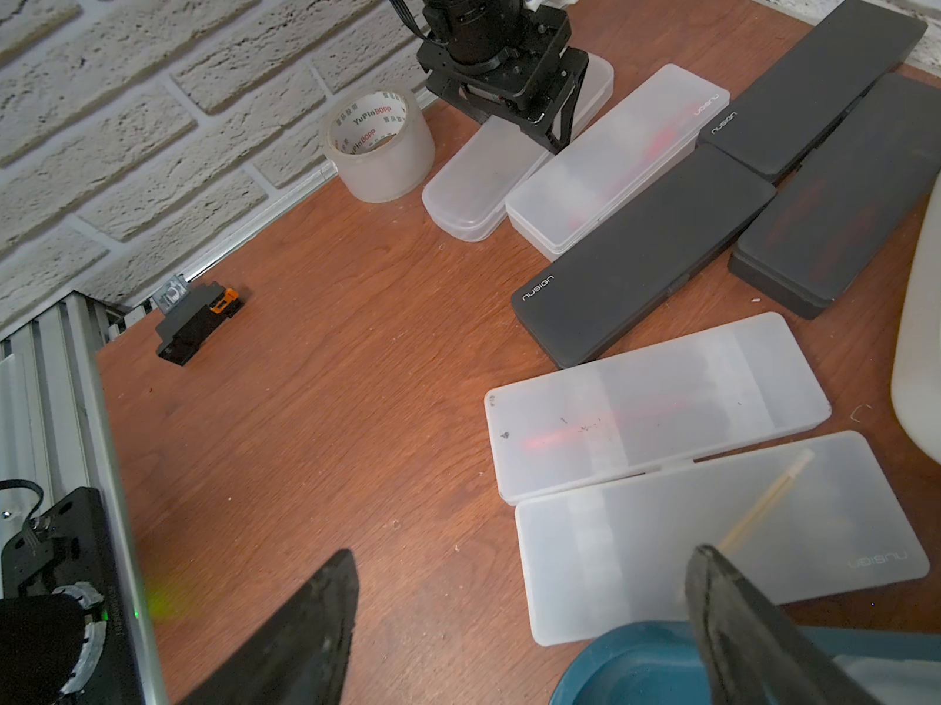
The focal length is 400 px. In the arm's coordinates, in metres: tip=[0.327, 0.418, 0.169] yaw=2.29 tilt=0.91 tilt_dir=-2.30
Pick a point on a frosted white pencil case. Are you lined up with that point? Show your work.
Frosted white pencil case: pixel (475, 183)
Spot straight below the gripper: (565, 556)
Offset right in the image ≈ -0.070 m
Offset up in the image ≈ 0.271 m
Image right, in the arm's axes = (cos(yaw), sin(yaw)) = (cos(2.29), sin(2.29)) = (-0.659, 0.752)
Image up, in the arm's axes = (-sin(yaw), cos(yaw)) = (-0.752, -0.659)
Move = offset right · image right + offset up · image up = -0.070 · (-0.659, 0.752) + 0.271 · (-0.752, -0.659) = (-0.158, -0.231) m
New position = tip + move = (0.327, 0.418) + (-0.158, -0.231) = (0.169, 0.187) m
Length of the move = √((-0.158)² + (-0.231)²) = 0.280 m
Lined up (within 0.02 m)? 0.280 ≥ 0.02, so no
